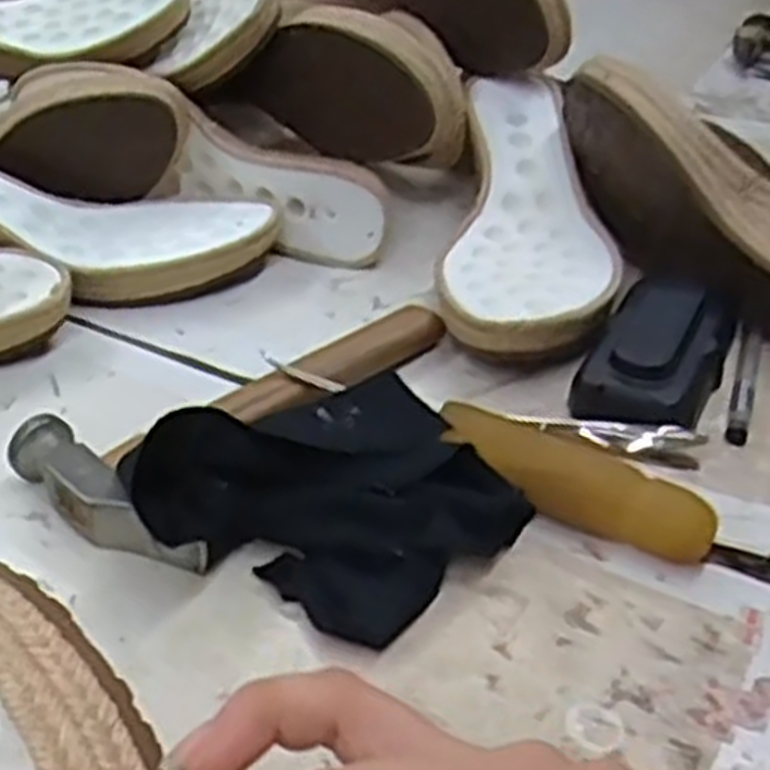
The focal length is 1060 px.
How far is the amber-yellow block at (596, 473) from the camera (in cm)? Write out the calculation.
Edge pixels: (443, 405), (708, 554)
Physical size across the view ≈ 11.2 cm
Apparent size = √((708 − 443)² + (554 − 405)²) = 304 px
Depth = focal length × physical size / apparent size = 1060 × 11.2 / 304 = 39.1 cm
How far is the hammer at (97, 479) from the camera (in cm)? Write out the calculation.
Edge pixels: (8, 460), (444, 333)
Physical size across the view ≈ 19.2 cm
Apparent size = √((444 − 8)² + (460 − 333)²) = 454 px
Depth = focal length × physical size / apparent size = 1060 × 19.2 / 454 = 44.8 cm
